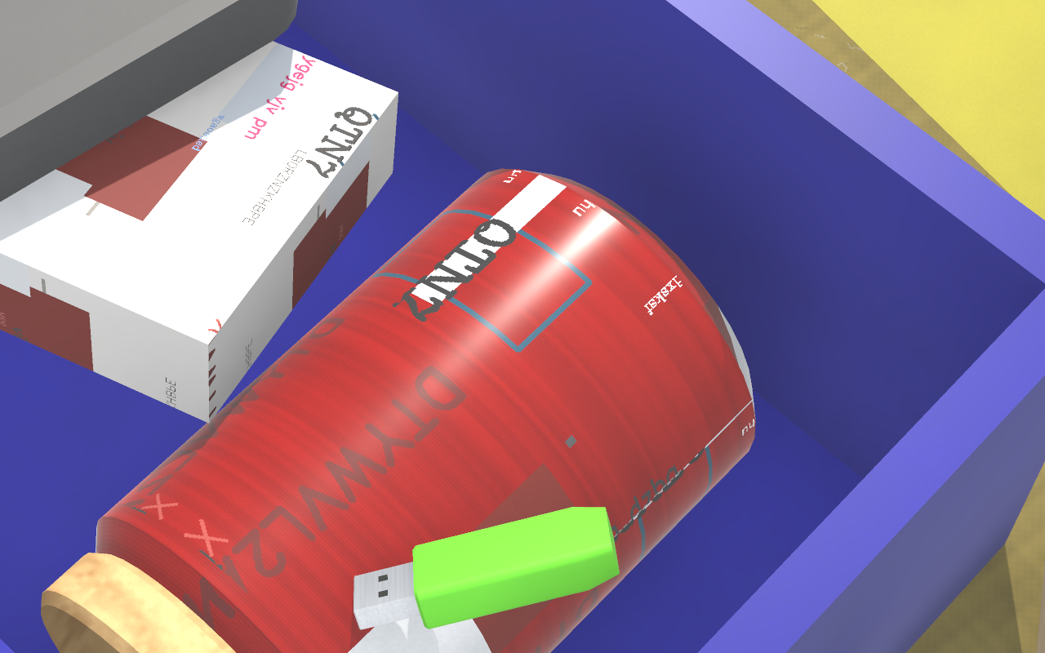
| the plug located at (492, 570) range from camera (centimetres) | 44.4 |
| the point at (190, 344) distance from the plug located at (492, 570) (centimetres) | 8.0 |
| est. distance the point at (609, 156) to the point at (251, 99) (centimetres) | 8.2 |
| direct distance the point at (851, 295)–the point at (589, 106) (centimetres) | 7.3 |
| sensor-to-point at (553, 308) distance (centimetres) | 48.6 |
| the point at (589, 106) camera distance (centimetres) | 53.4 |
| the point at (609, 156) depth (from camera) (centimetres) | 54.3 |
